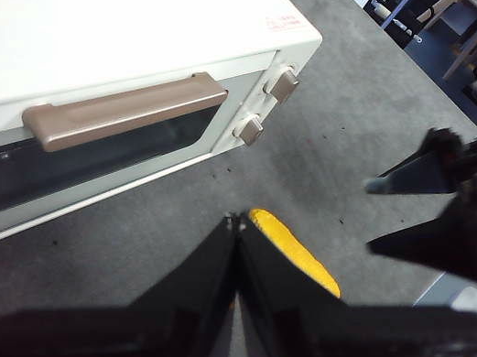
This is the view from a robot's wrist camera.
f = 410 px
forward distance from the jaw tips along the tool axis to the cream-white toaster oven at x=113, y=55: 16.2 centimetres.
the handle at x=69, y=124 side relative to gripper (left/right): Left.
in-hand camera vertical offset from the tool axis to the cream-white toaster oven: Up: 3.1 centimetres.
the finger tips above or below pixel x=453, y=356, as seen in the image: Above.
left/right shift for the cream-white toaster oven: Left: 7.8 centimetres.
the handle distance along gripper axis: 11.9 centimetres.
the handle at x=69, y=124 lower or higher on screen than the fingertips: Higher.
